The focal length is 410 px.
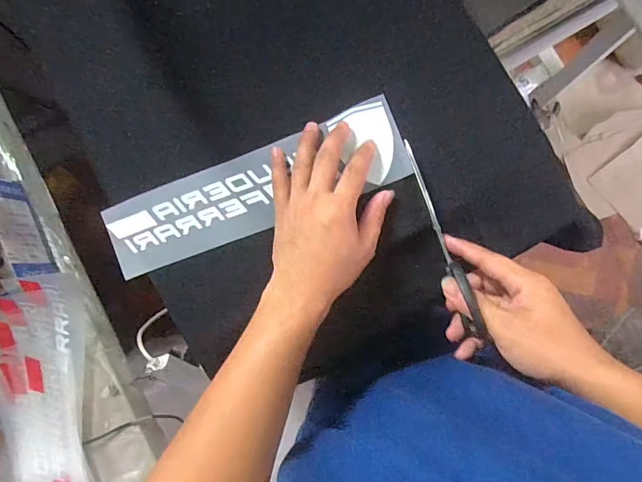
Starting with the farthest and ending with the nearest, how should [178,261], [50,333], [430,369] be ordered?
1. [50,333]
2. [178,261]
3. [430,369]

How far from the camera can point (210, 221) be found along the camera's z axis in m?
0.413

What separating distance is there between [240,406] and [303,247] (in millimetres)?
132

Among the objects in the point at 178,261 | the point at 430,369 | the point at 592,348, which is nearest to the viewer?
the point at 592,348

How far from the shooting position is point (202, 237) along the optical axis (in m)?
0.414

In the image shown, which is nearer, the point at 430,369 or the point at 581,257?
the point at 430,369

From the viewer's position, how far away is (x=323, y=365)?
43.8cm

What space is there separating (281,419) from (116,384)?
34.8 centimetres

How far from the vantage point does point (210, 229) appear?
0.414 m

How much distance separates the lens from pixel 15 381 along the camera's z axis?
555 mm

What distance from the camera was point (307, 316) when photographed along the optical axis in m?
0.336

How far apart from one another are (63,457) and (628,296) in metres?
1.421

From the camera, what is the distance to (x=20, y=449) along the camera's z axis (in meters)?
0.552

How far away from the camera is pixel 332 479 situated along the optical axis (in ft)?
0.861

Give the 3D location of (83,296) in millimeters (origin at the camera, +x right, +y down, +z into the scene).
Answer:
(-330, 76, 576)

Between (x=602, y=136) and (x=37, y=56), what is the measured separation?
4.658ft

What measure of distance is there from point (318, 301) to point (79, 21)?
0.848m

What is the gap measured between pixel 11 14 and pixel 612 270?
1572 millimetres

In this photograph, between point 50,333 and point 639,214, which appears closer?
point 50,333

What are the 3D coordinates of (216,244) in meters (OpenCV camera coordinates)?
(-0.103, 0.003, 0.409)

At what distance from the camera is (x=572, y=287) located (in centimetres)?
124.9

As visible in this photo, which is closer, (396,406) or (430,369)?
(396,406)

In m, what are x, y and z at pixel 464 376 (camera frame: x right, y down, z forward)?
(0.119, 0.112, 0.338)
